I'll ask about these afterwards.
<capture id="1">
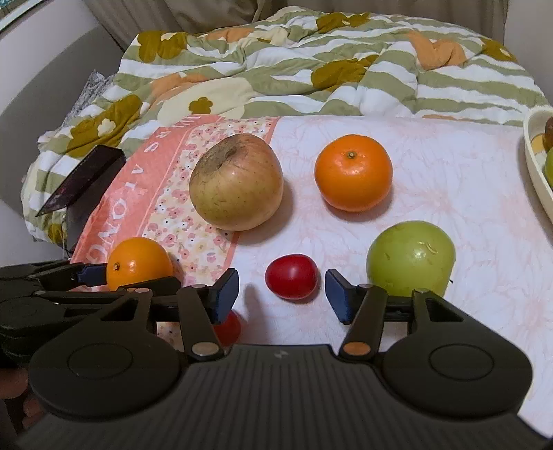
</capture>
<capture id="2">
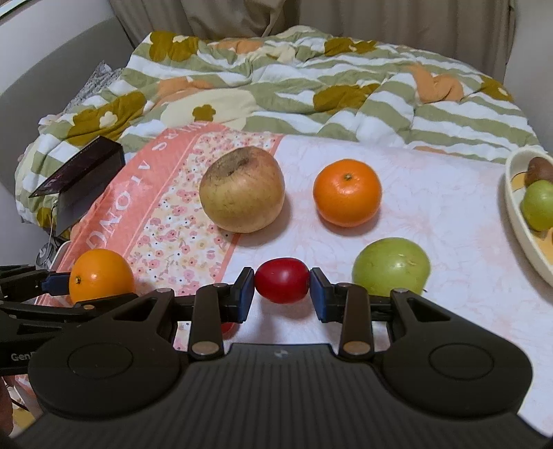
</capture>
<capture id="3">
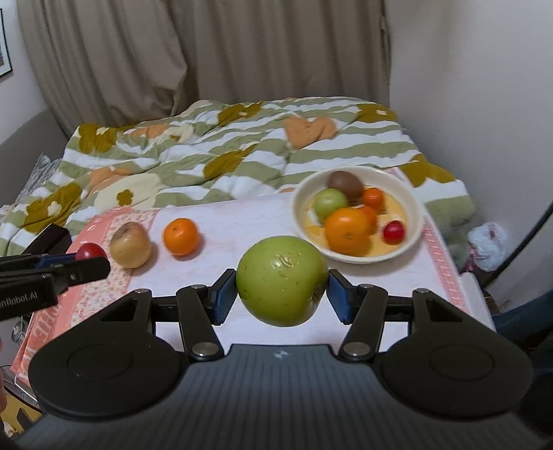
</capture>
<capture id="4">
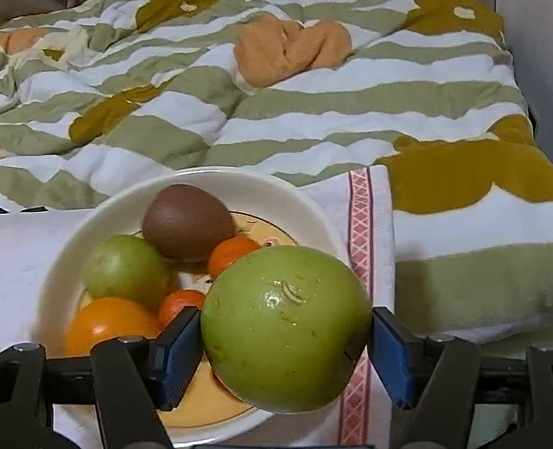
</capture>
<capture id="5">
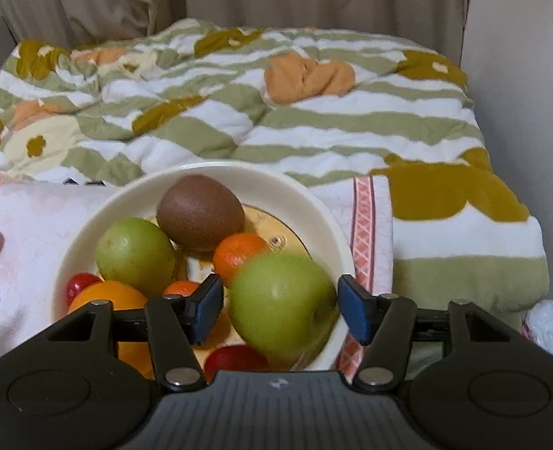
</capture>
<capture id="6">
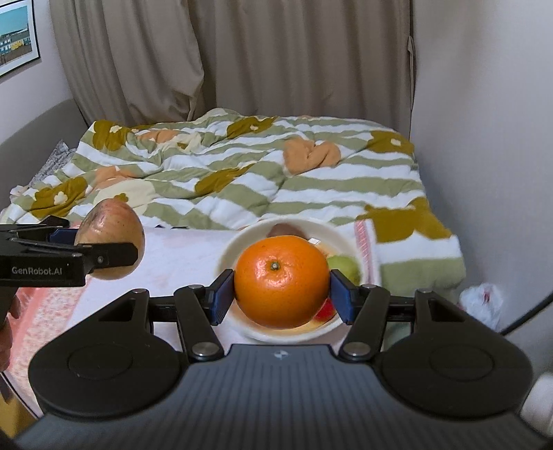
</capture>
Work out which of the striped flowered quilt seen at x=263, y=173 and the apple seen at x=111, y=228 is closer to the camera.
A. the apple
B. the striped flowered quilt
A. the apple
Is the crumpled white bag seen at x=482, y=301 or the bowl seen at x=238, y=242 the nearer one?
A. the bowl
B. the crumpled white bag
A. the bowl
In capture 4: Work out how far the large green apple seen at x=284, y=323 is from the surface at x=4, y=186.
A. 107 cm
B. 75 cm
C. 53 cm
B. 75 cm
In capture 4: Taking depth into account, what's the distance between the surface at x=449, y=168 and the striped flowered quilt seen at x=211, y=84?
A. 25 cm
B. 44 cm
B. 44 cm
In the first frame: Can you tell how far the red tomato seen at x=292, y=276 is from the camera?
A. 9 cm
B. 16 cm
B. 16 cm
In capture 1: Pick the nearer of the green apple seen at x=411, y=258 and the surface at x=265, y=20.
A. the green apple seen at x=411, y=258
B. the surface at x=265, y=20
A. the green apple seen at x=411, y=258
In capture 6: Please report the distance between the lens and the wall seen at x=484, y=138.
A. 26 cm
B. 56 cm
B. 56 cm
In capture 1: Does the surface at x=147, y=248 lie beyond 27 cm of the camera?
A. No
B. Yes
A. No
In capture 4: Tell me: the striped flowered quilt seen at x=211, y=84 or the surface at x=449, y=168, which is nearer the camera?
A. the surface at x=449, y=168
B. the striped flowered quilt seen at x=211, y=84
A. the surface at x=449, y=168
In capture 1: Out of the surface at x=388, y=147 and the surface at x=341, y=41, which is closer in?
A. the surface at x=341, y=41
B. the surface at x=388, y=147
B. the surface at x=388, y=147
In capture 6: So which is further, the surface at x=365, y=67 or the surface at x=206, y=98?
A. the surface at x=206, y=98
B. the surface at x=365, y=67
A. the surface at x=206, y=98
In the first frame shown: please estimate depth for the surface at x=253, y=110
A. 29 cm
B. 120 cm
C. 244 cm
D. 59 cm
D. 59 cm
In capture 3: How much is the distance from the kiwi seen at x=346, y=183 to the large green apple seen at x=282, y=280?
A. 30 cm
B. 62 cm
A. 30 cm
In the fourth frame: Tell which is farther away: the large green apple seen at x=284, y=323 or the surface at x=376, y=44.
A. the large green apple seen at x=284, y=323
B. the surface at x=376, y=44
B. the surface at x=376, y=44
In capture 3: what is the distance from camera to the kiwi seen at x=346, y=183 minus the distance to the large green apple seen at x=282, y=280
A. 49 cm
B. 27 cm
B. 27 cm
